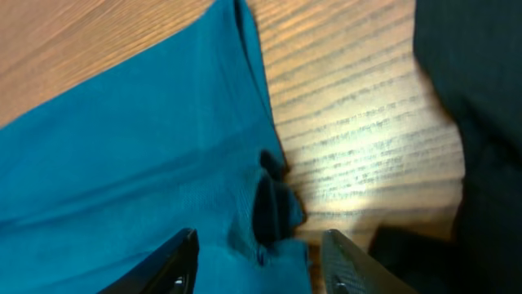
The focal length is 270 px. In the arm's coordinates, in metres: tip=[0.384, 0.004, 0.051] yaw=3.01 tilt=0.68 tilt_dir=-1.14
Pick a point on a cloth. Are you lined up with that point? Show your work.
Cloth: pixel (468, 37)
Going straight down, the gripper lands at: (300, 220)
Offset right in the picture ≈ 0.084 m
Offset up in the picture ≈ 0.090 m
Picture right, in the arm's axes = (cos(yaw), sin(yaw)) = (cos(3.01), sin(3.01)) = (-0.991, 0.131)
Picture up, in the arm's axes = (-sin(yaw), cos(yaw)) = (-0.131, -0.991)
Move = offset right × picture right + offset up × picture up = 0.084 × (-0.991, 0.131) + 0.090 × (-0.131, -0.991) = (-0.095, -0.078) m
Target = tip + move = (0.384, 0.004) + (-0.095, -0.078) = (0.289, -0.074) m
Distance to move = √((-0.095)² + (-0.078)²) = 0.123 m
Lined up (within 0.02 m)? 0.123 ≥ 0.02, so no
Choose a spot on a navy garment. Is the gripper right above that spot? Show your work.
Navy garment: pixel (142, 158)
Going straight down, the gripper lands at: (300, 220)
Offset right in the picture ≈ -0.125 m
Offset up in the picture ≈ 0.039 m
Picture right, in the arm's axes = (cos(yaw), sin(yaw)) = (cos(3.01), sin(3.01)) = (-0.991, 0.131)
Picture up, in the arm's axes = (-sin(yaw), cos(yaw)) = (-0.131, -0.991)
Move = offset right × picture right + offset up × picture up = -0.125 × (-0.991, 0.131) + 0.039 × (-0.131, -0.991) = (0.119, -0.055) m
Target = tip + move = (0.384, 0.004) + (0.119, -0.055) = (0.503, -0.051) m
Distance to move = √(0.119² + (-0.055)²) = 0.131 m
Lined up (within 0.02 m)? 0.131 ≥ 0.02, so no
